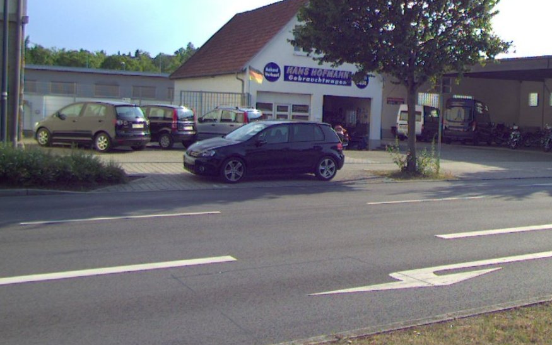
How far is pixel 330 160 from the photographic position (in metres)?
16.3

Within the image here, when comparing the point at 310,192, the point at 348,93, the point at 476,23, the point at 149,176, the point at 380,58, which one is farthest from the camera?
the point at 348,93

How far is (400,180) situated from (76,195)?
7.65 metres

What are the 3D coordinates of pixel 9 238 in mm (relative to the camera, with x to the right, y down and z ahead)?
(-3289, 776, 8275)

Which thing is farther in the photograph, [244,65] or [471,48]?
[244,65]

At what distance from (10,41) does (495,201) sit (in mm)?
12054

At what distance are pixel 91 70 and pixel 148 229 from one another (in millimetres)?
45808

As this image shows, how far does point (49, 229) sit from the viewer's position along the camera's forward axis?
8.76 m

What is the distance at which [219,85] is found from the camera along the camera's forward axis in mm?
32154

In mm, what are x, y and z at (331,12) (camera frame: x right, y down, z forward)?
(1441, -3970, 15774)

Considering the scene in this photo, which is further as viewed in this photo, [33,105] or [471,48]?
[33,105]

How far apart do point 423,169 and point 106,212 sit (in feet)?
34.3

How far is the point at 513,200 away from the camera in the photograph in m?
11.9

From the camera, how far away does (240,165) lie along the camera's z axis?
49.7ft

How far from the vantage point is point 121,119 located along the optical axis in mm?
20253

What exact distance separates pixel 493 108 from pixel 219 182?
4001 centimetres

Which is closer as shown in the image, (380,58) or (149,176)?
(149,176)

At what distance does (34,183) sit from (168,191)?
2.62 meters

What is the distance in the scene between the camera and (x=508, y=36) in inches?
745

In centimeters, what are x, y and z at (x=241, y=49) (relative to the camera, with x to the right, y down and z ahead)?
(-168, -594, 3123)

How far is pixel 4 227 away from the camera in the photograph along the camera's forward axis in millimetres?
8943

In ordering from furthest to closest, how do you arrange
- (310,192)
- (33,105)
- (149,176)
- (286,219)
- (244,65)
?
(33,105)
(244,65)
(149,176)
(310,192)
(286,219)

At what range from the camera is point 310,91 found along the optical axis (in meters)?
31.5
